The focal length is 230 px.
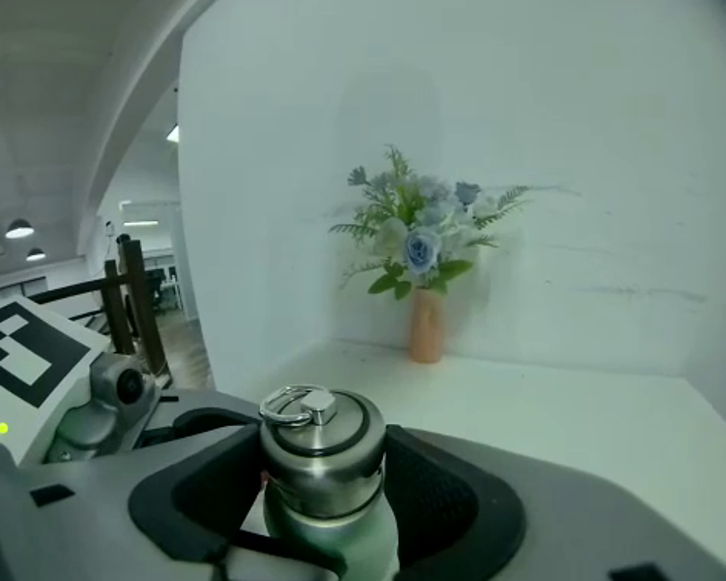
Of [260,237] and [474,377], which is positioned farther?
[260,237]

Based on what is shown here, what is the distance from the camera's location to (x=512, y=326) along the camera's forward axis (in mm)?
367

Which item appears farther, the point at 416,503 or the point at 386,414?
the point at 386,414

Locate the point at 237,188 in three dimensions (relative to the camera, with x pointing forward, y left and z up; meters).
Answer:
(0.560, 0.333, 0.292)

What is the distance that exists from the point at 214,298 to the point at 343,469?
0.80 m

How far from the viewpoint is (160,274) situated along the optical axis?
3178 mm

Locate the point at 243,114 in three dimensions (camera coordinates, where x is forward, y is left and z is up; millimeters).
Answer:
(507, 300, 493)

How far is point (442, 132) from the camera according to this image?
0.36m

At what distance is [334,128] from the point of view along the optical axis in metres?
0.43

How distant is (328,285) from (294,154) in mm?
306

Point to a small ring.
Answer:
[297,408]

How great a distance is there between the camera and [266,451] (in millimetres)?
77

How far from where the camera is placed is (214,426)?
106mm

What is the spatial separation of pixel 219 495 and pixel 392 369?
0.34m

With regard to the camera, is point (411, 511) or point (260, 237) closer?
point (411, 511)

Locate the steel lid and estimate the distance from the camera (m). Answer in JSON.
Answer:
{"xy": [323, 444], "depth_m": 0.078}

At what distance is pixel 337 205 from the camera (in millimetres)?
458

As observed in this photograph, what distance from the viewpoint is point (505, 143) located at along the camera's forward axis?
32.5cm

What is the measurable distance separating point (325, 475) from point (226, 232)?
70.5 centimetres
